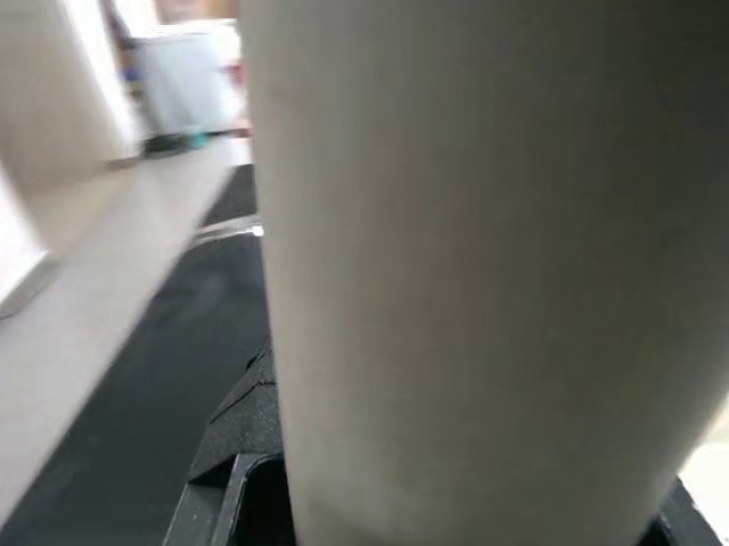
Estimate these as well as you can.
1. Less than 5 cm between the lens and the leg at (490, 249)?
Yes
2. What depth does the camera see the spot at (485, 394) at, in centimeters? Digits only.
4.5
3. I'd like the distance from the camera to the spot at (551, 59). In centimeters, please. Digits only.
3.3
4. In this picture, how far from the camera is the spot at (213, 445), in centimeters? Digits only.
6.4
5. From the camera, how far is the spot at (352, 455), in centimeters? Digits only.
5.4
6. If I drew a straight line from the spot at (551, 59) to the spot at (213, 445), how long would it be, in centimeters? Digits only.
6.2
